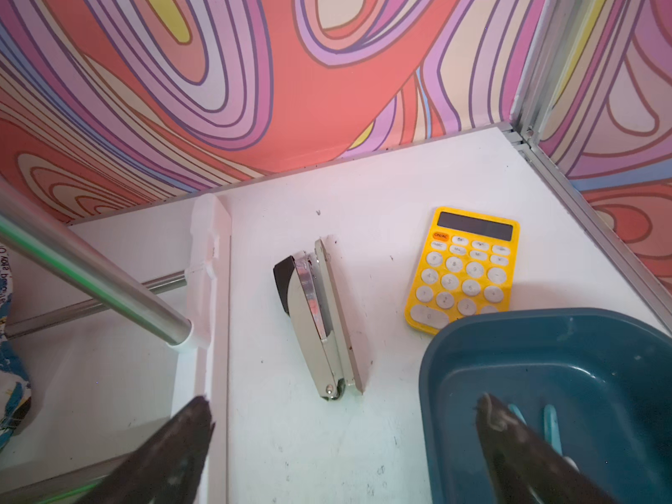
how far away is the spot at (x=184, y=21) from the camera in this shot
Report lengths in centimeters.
33.3
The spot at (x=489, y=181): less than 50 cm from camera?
Yep
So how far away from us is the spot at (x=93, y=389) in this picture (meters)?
0.300
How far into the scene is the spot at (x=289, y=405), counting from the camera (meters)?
0.253
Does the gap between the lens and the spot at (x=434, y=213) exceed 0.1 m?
Yep
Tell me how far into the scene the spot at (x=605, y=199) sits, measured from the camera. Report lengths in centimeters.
35.0
